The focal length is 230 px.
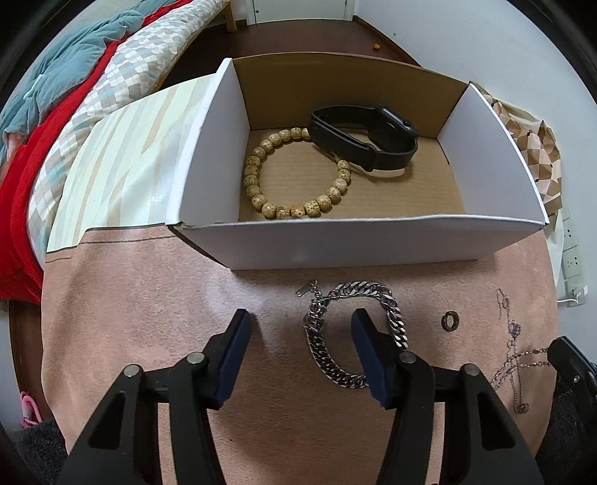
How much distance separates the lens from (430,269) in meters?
0.133

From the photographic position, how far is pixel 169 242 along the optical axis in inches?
5.52

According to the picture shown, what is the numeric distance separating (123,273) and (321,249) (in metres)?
0.147

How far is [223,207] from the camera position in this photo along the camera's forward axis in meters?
0.112

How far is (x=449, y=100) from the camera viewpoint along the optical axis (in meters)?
0.120

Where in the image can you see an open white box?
(373,242)

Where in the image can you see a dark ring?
(449, 321)

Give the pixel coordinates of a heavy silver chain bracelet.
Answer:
(391,309)

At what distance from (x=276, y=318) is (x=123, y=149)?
0.768 feet

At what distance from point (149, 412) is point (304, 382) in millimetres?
86

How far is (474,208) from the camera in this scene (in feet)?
0.440

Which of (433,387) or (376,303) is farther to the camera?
(376,303)

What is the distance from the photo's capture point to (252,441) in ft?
0.339

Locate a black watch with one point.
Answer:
(365, 138)

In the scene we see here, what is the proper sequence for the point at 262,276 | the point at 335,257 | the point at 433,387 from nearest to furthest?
the point at 433,387 < the point at 335,257 < the point at 262,276

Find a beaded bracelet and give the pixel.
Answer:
(294, 175)

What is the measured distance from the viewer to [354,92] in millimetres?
130

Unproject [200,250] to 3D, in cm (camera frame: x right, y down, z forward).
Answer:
(-4.3, -0.2, 9.2)

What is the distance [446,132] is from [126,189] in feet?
0.894

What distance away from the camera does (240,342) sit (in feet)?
0.318

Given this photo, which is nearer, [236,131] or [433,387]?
[433,387]

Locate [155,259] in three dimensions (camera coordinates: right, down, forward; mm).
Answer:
(-101, 4, 137)
